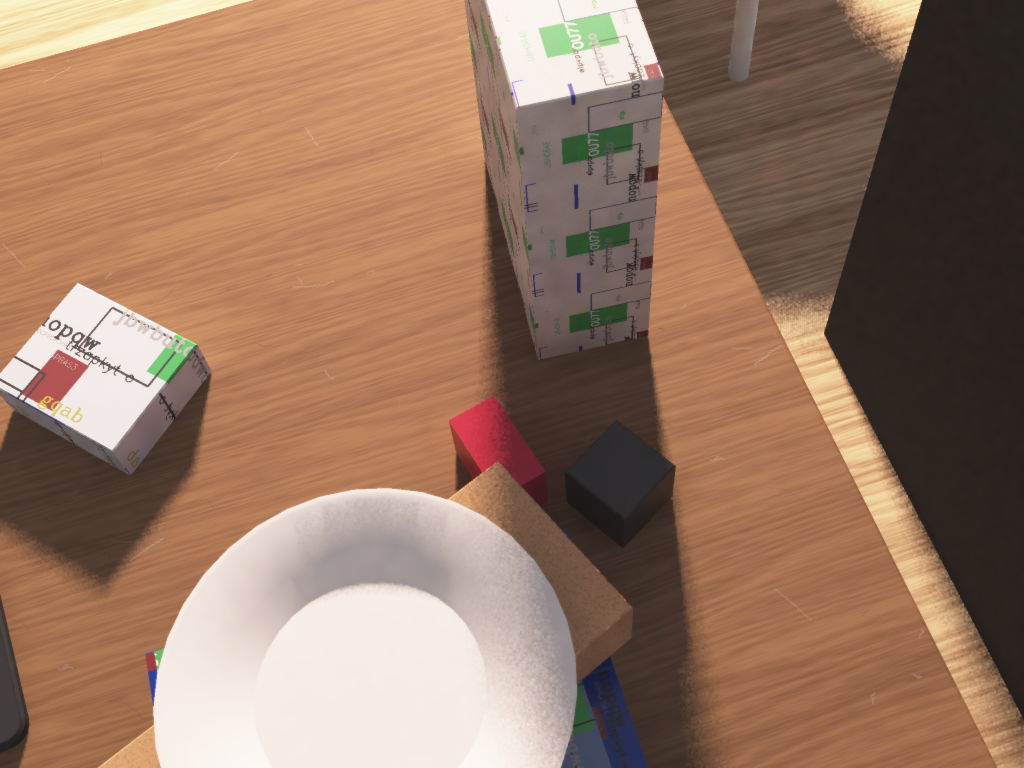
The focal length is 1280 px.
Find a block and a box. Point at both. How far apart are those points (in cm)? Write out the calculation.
Block: pixel (619, 483), depth ≈ 62.2 cm
Box: pixel (572, 160), depth ≈ 55.8 cm
Offset in the image plane ≈ 14.8 cm
Depth offset = 62.2 - 55.8 = 6.4 cm
Total distance = sqrt(offset in the image plane^2 + depth offset^2) = sqrt(14.8^2 + 6.4^2) = 16.1 cm
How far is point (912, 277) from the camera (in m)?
1.266
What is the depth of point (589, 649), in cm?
54.2
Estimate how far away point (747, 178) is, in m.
1.681
